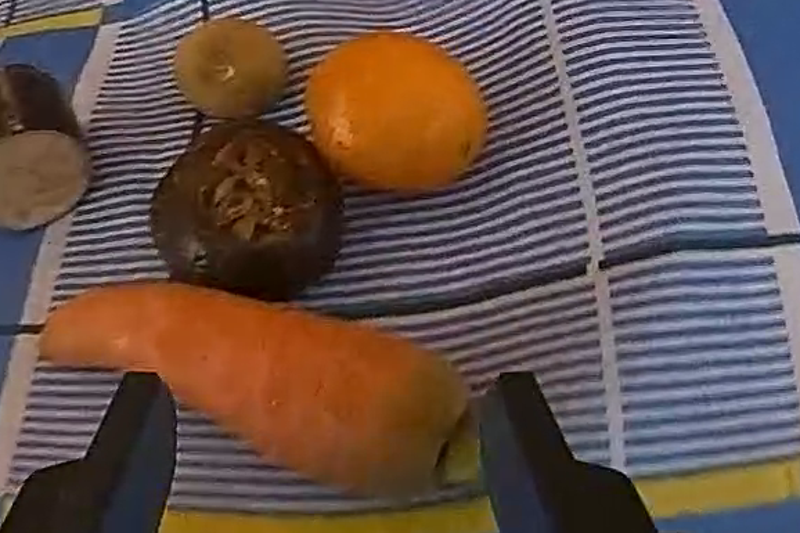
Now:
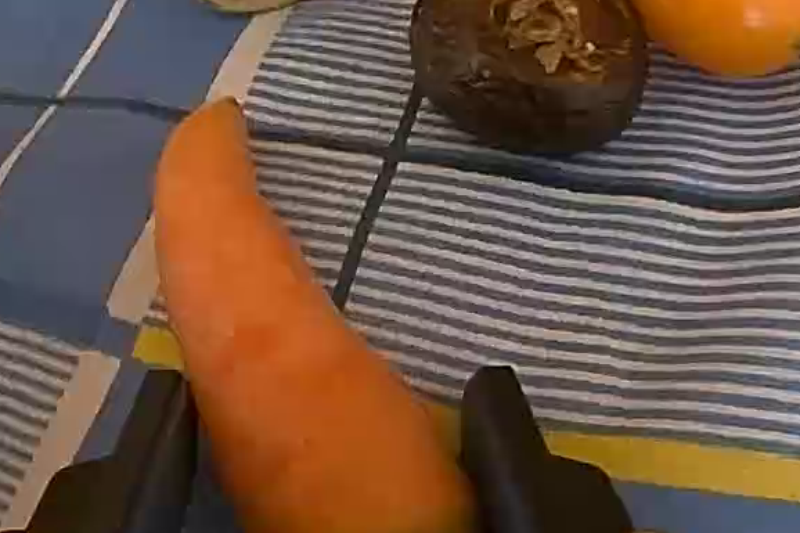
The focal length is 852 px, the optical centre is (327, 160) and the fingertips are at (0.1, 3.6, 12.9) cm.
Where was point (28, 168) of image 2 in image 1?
out of view
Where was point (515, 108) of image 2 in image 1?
[233, 273]
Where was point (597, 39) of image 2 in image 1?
[285, 199]
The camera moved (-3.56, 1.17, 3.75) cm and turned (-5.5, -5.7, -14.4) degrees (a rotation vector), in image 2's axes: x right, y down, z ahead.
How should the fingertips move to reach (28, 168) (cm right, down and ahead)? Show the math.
Same point in image 1: out of view, so can't triangulate
Depth by eye: about 16.8 cm
Right of the camera: about -6.2 cm
Down from the camera: about 0.2 cm
From the fingertips = (right, down, depth) - fingertips = (-6.2, 0.2, 16.8) - (0.1, 3.6, 12.9) = (-6.3, -3.4, 3.9) cm
If I closed now, would that point be between the fingertips? no
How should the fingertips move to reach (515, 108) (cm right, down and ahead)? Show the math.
Same point in image 1: (233, 273)
Lens distortion: small
Without the rotation = (233, 273) rotated by (5.5, 5.7, 14.4) degrees = (303, 175)
Parallax in x = 303 - 515 = -212 px
Pixels from centre = 303 - 327 = -24 px
Depth = (focal length * move right - pixels from centre * move ahead) / parallax = (852 * (-3.56) - (-24) * 3.75) / (-212) = (-3033.12 - (-90)) / (-212) = -2943.12 / (-212) = 13.9 cm
Right of the camera = (x - centre x) * depth / focal length = (515 - 327) * 13.9 / 852 = 3.1 cm
Down from the camera = (y - centre y) * depth / focal length = (108 - 160) * 13.9 / 852 = -0.8 cm
From the fingertips = (right, down, depth) - fingertips = (3.1, -0.8, 13.9) - (0.1, 3.6, 12.9) = (3.0, -4.4, 1.0) cm
If I closed now, would that point be between the fingertips? no
